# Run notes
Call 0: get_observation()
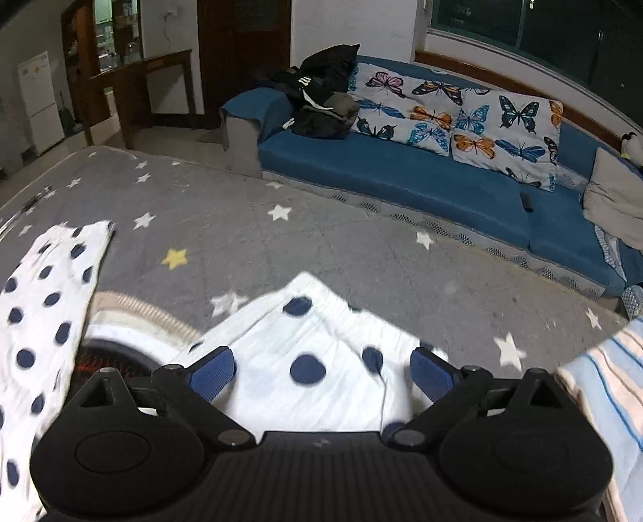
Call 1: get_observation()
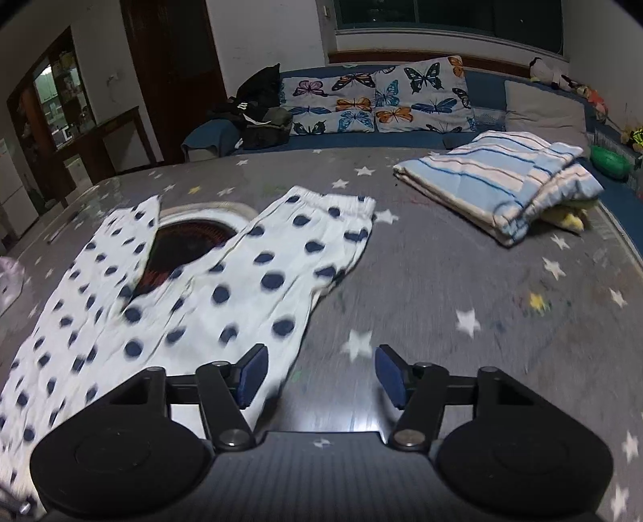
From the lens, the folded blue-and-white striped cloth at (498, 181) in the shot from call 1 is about 27.1 cm away.
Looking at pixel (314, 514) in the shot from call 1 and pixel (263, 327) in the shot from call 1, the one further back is pixel (263, 327) in the shot from call 1.
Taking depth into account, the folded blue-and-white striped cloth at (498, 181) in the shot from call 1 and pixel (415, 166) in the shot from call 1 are 12.2 cm apart.
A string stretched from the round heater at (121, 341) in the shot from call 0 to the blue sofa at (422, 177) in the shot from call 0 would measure 109.9 cm.
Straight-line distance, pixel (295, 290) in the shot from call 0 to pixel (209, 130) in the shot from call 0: 259.0 cm.
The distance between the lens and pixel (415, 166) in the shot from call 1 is 36.2 cm.
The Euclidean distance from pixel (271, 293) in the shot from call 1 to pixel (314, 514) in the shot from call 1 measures 21.9 cm.
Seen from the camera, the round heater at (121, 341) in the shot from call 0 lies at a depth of 17.3 cm.
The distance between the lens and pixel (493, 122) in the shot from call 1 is 142.9 cm.
